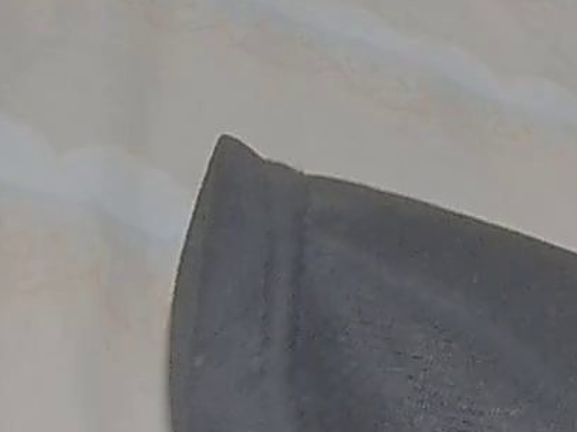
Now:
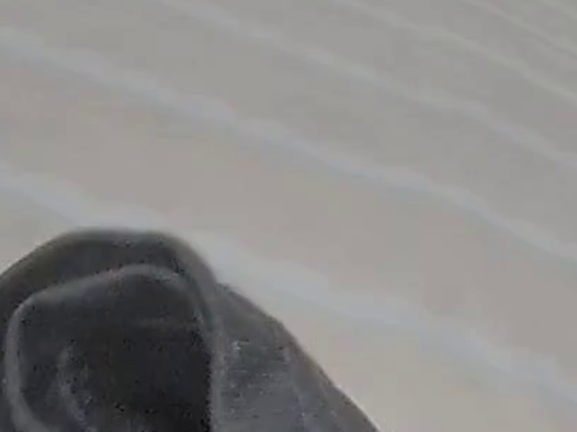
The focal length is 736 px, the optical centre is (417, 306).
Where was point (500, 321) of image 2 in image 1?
out of view
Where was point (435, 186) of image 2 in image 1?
out of view
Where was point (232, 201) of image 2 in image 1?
out of view
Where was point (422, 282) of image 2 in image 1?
out of view
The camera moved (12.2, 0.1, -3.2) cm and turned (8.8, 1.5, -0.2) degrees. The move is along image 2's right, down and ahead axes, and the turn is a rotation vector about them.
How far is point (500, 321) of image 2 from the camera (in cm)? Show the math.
Match in image 1: out of view, so can't triangulate
Estimated depth: about 26.0 cm
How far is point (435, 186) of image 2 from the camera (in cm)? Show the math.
Match in image 1: out of view, so can't triangulate
Estimated depth: about 30.1 cm
